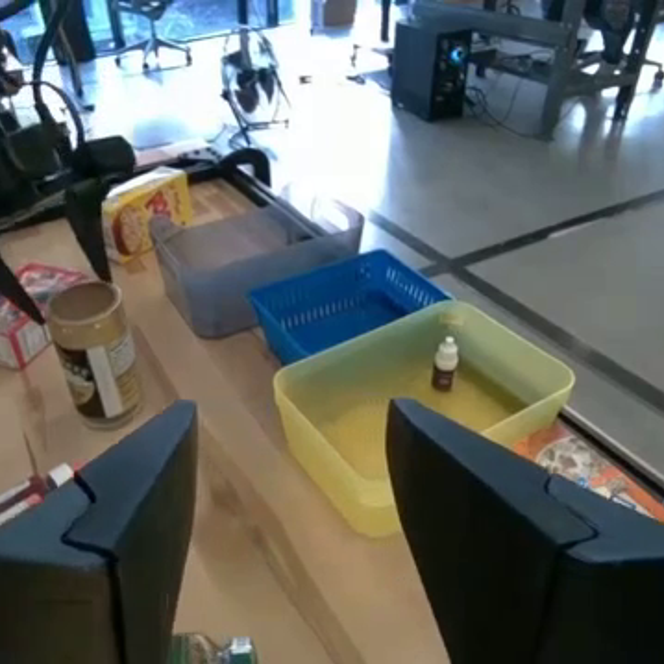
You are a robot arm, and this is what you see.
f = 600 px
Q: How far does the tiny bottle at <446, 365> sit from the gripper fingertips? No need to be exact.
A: 40 cm
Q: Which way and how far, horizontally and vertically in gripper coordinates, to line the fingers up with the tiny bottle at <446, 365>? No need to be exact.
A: right: 15 cm, down: 14 cm
